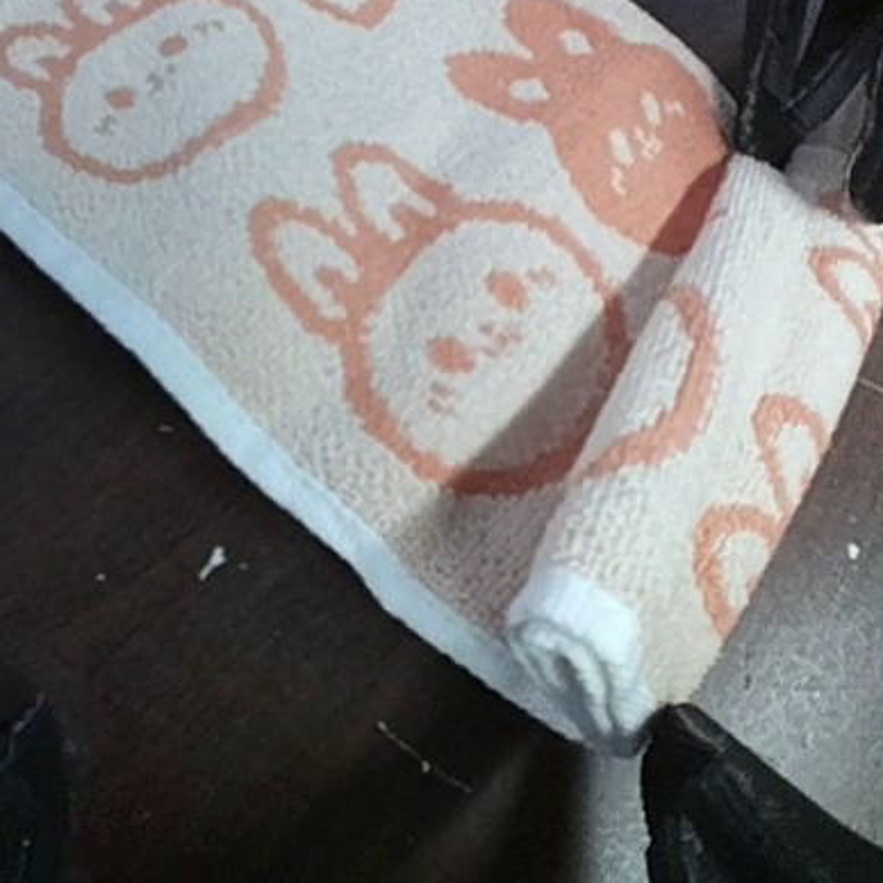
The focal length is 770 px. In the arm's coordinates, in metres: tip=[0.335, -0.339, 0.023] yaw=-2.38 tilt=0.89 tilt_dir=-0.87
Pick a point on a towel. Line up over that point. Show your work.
Towel: pixel (406, 201)
Going straight down, the gripper lands at: (349, 753)
Gap right in the image ≈ 0.009 m
Gap up in the image ≈ 0.086 m
Image right, in the arm's axes = (cos(yaw), sin(yaw)) = (cos(-2.38), sin(-2.38)) = (-0.724, -0.690)
Image up, in the arm's axes = (-sin(yaw), cos(yaw)) = (0.690, -0.724)
Move = gap right × image right + gap up × image up = 0.009 × (-0.724, -0.690) + 0.086 × (0.690, -0.724) = (0.053, -0.068) m
Target = tip + move = (0.335, -0.339) + (0.053, -0.068) = (0.388, -0.407) m
Distance to move = √(0.053² + (-0.068)²) = 0.086 m
Lined up already (within 0.02 m)? 0.086 ≥ 0.02, so no
